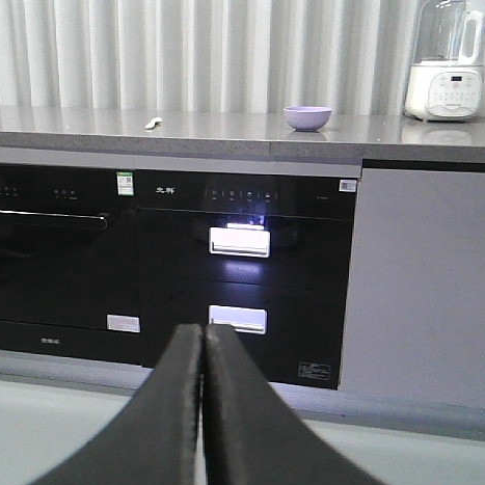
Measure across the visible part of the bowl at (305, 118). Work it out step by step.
Actual span ≈ 11.2 cm
Opposite edges: (286, 118), (328, 118)
Apparent span = 328 − 286 = 42 px
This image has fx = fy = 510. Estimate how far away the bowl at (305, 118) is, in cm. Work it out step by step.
Distance from the camera = focal length × actual span ÷ apparent span = 510 × 11.2 ÷ 42 = 136.0 cm
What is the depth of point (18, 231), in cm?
149.4
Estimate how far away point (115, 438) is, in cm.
6.8
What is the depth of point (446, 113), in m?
1.56
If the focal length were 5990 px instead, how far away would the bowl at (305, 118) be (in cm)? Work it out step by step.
Distance from the camera = focal length × actual span ÷ apparent span = 5990 × 11.2 ÷ 42 = 1597.3 cm
